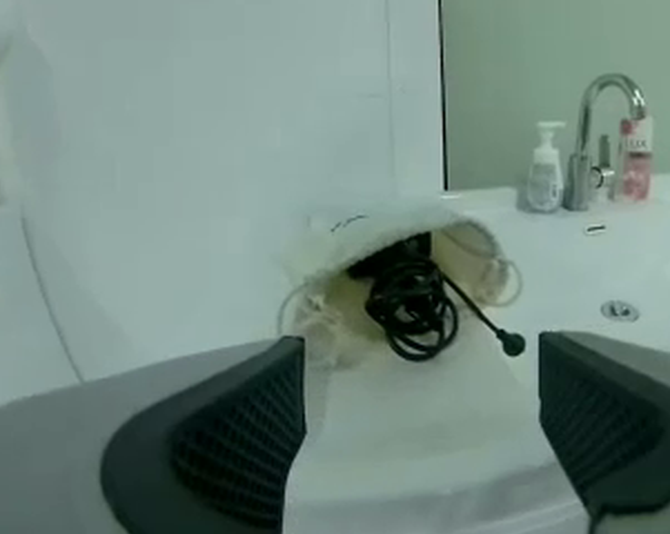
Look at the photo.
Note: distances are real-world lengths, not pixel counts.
Measured point to point, the spot at pixel <615, 7> and the spot at pixel <461, 176> are 64 centimetres apart.
The depth at the spot at pixel <399, 7> is 47 centimetres.
The distance from the spot at pixel <537, 312> to the spot at pixel <399, 7> is 59 centimetres.
The distance between the lens and the spot at pixel <134, 110> is 63 centimetres.
The vector from the spot at pixel <134, 110> to the spot at pixel <221, 114> has a length of 21 centimetres.
Depth-wise, of the spot at pixel <537, 312> and the spot at pixel <230, 432>, the nearer is the spot at pixel <230, 432>.
The distance from the camera to the spot at pixel <461, 176> comes out to 73 centimetres.
Seen from the camera, the spot at pixel <221, 114> lies at a depth of 60 centimetres.
